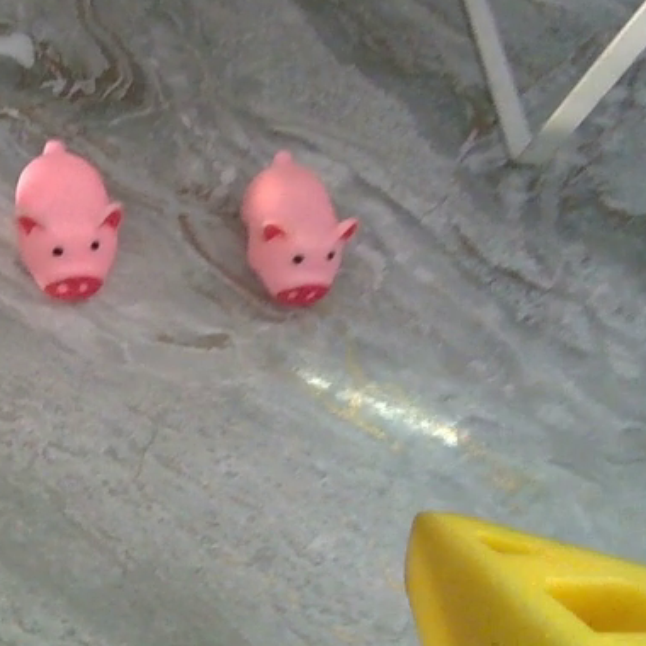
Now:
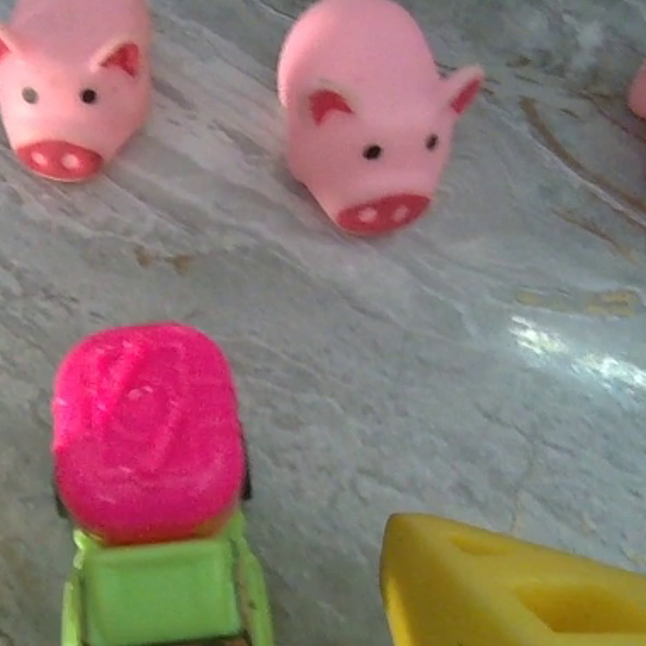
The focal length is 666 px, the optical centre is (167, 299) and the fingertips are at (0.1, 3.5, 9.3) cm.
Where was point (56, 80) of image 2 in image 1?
out of view
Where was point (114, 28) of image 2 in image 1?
out of view
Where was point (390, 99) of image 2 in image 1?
[67, 221]
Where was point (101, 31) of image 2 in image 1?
out of view
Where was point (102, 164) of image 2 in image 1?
out of view
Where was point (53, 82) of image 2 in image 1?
out of view
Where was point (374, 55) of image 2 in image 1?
[62, 195]
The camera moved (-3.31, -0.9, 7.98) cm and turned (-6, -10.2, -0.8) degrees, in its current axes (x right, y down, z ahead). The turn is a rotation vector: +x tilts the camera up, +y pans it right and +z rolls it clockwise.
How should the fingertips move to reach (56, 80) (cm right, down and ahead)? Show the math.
In image 1: out of view, so can't triangulate
Depth by eye ≈ 12.3 cm
Right of the camera = (x - centre x) × depth / focal length = (56 - 167) × 12.3 / 666 = -2.1 cm
Down from the camera = (y - centre y) × depth / focal length = (80 - 299) × 12.3 / 666 = -4.0 cm
Offset = (right, down, depth) - fingertips = (-2.1, -4.0, 12.3) - (0.1, 3.5, 9.3) = (-2.2, -7.5, 3.0) cm
Between the fingers? no
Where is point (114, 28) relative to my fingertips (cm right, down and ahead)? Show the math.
In image 1: out of view, so can't triangulate
Depth by eye ≈ 12.7 cm
Right of the camera = (x - centre x) × depth / focal length = (114 - 167) × 12.7 / 666 = -1.0 cm
Down from the camera = (y - centre y) × depth / focal length = (28 - 299) × 12.7 / 666 = -5.2 cm
Offset = (right, down, depth) - fingertips = (-1.0, -5.2, 12.7) - (0.1, 3.5, 9.3) = (-1.1, -8.7, 3.4) cm
Between the fingers? no
